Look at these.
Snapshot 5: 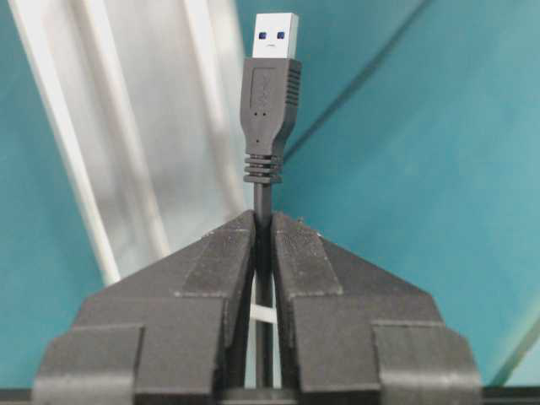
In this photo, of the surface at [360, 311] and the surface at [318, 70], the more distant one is the surface at [318, 70].
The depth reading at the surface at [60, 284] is 0.20 meters.
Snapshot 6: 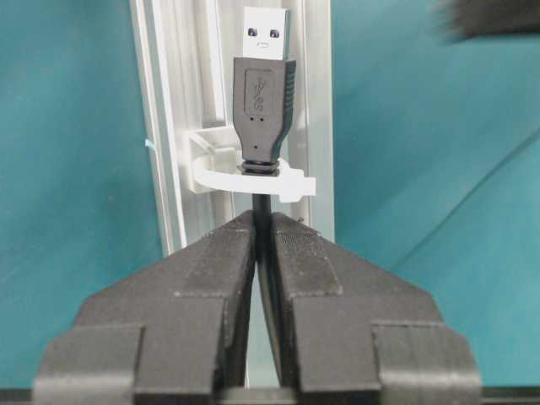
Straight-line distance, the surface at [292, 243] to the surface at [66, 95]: 0.10 meters.
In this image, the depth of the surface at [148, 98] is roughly 0.18 meters.
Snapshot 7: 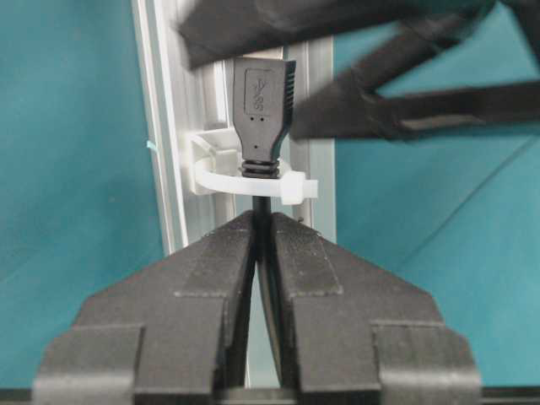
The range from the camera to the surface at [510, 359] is 0.33 meters.
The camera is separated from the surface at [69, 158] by 0.18 meters.
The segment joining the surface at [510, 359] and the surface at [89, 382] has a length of 0.31 meters.
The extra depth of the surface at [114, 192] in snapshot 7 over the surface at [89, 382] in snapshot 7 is 0.12 meters.
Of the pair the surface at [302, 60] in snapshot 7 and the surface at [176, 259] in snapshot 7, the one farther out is the surface at [302, 60] in snapshot 7.
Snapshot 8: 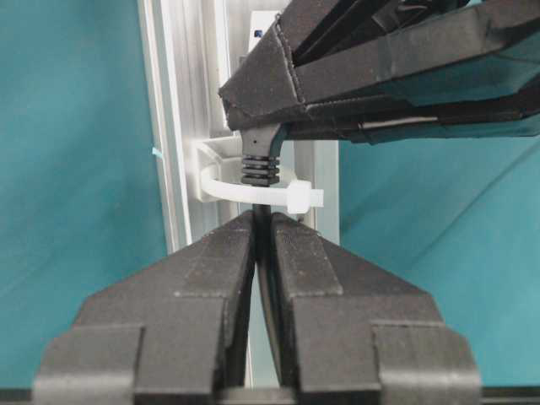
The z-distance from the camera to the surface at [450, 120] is 0.13 meters.
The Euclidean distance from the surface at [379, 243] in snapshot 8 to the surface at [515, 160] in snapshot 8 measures 0.09 meters.
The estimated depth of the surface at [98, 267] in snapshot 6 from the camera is 0.20 meters.
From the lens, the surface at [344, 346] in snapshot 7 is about 0.07 meters away.
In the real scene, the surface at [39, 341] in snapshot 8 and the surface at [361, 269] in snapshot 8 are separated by 0.14 meters, point to point.
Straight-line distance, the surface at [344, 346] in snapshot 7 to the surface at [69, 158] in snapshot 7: 0.13 meters.
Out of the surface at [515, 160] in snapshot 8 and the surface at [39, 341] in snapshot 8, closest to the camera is the surface at [39, 341] in snapshot 8.
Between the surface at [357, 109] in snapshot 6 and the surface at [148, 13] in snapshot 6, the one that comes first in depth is the surface at [148, 13] in snapshot 6.
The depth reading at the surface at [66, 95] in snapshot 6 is 0.18 meters.
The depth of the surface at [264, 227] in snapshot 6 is 0.15 meters.
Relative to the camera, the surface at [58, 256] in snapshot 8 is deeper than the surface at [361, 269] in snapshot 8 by 0.09 meters.
